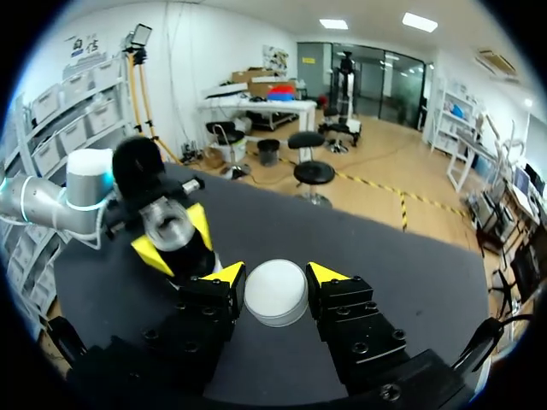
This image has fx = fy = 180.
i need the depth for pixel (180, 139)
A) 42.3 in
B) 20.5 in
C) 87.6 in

C

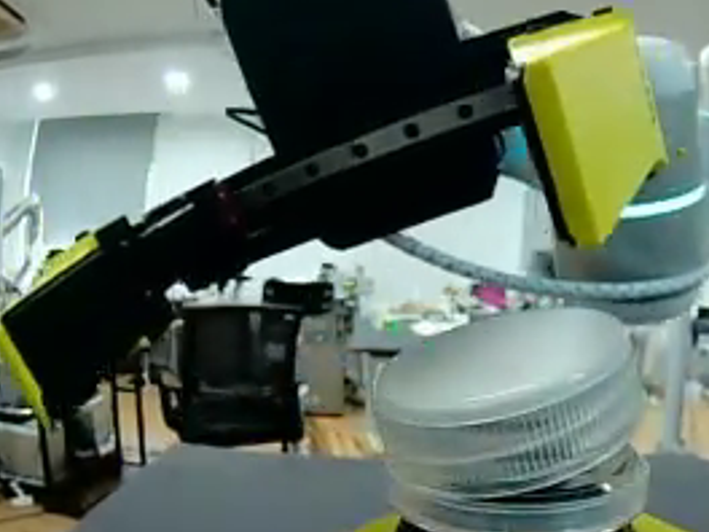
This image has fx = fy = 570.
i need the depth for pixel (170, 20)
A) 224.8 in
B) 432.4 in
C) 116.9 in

C

